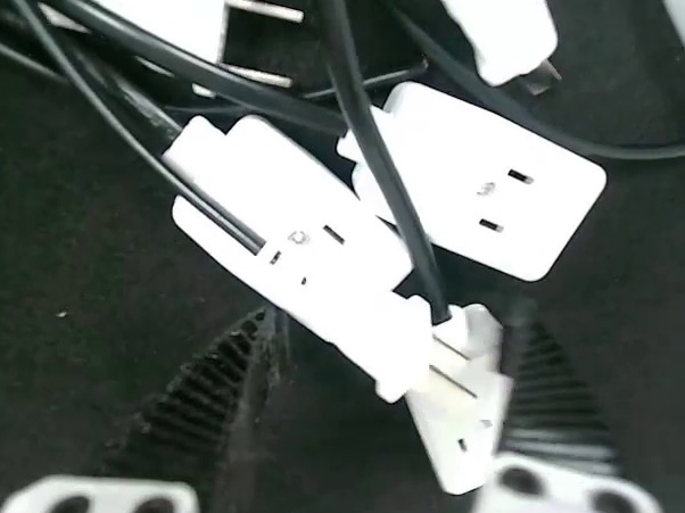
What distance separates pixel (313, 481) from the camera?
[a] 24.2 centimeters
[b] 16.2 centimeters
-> [b] 16.2 centimeters
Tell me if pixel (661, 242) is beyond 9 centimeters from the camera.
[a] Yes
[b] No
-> [a] Yes
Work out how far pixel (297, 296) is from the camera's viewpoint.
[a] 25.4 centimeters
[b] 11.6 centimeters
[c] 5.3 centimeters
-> [b] 11.6 centimeters
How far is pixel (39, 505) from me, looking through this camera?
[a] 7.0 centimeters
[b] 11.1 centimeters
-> [a] 7.0 centimeters
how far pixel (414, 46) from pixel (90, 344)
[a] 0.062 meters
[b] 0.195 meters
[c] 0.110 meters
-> [c] 0.110 meters
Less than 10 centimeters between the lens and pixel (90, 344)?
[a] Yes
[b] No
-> [b] No
